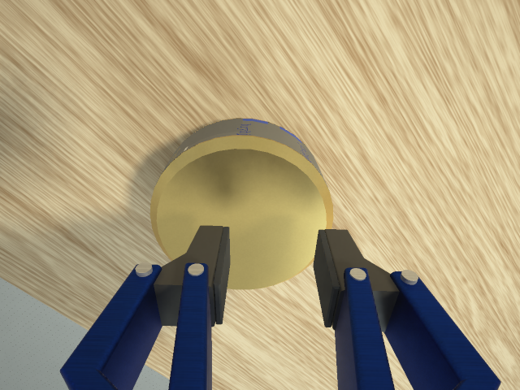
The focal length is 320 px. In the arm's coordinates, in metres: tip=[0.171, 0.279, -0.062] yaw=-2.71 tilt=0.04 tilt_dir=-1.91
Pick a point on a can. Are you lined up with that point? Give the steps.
Can: pixel (245, 197)
Spot straight below the gripper: (269, 213)
Error right in the picture ≈ -0.011 m
Error up in the picture ≈ 0.007 m
Picture right, in the arm's axes = (cos(yaw), sin(yaw)) = (cos(-2.71), sin(-2.71)) = (-0.908, -0.418)
Picture up, in the arm's axes = (-sin(yaw), cos(yaw)) = (0.418, -0.908)
Move = error right × picture right + error up × picture up = -0.011 × (-0.908, -0.418) + 0.007 × (0.418, -0.908) = (0.013, -0.002) m
Goal = tip + move = (0.171, 0.279) + (0.013, -0.002) = (0.184, 0.277) m
Length of the move = √(0.013² + (-0.002)²) = 0.013 m
Lined up (within 0.02 m)? 0.013 < 0.02, so yes
